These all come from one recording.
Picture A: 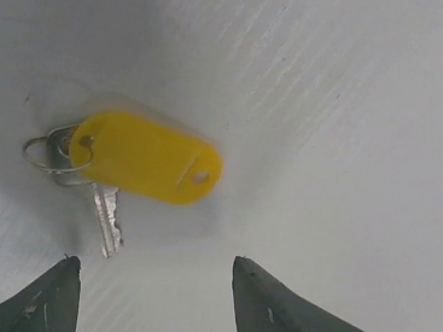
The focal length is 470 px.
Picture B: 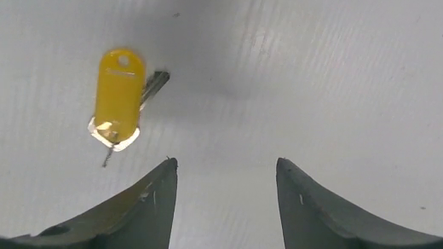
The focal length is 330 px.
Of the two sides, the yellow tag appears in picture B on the left.
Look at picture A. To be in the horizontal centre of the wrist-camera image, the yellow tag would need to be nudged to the right.
